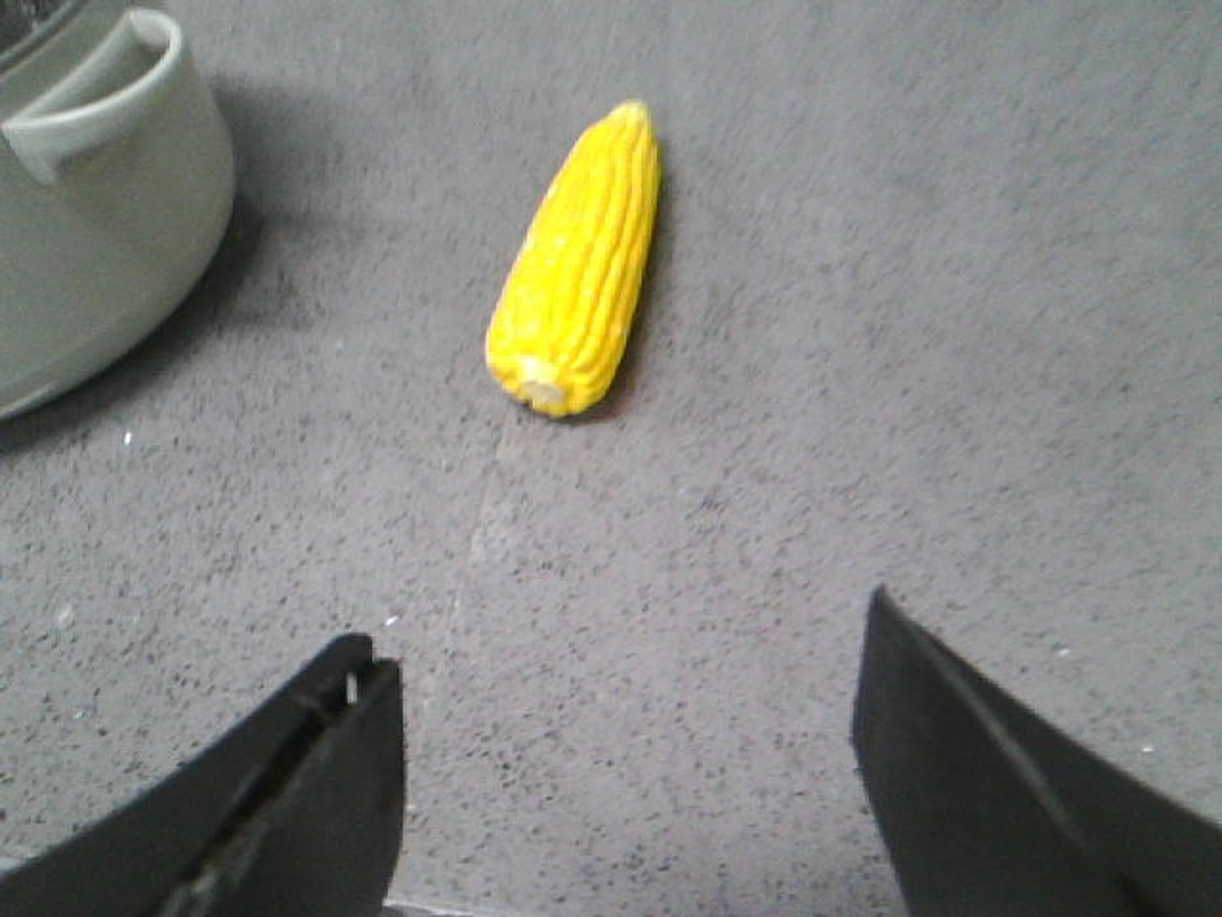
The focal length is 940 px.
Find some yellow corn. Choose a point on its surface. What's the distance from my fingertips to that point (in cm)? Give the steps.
Where the fingertips would meet: at (629, 694), depth ~ 11.7 cm
Yellow corn: at (562, 319), depth ~ 34.0 cm
Ahead = object depth - fingertip depth = 34.0 - 11.7 = 22.3 cm
Right of the fingertips ~ -1.8 cm
Down from the fingertips ~ -7.4 cm
Total distance = sqrt(ahead**2 + right**2 + down**2) = sqrt(22.3**2 + (-1.8)**2 + (-7.4)**2) = 23.6 cm
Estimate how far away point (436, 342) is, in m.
0.398
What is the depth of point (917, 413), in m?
0.364
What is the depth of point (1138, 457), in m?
0.347
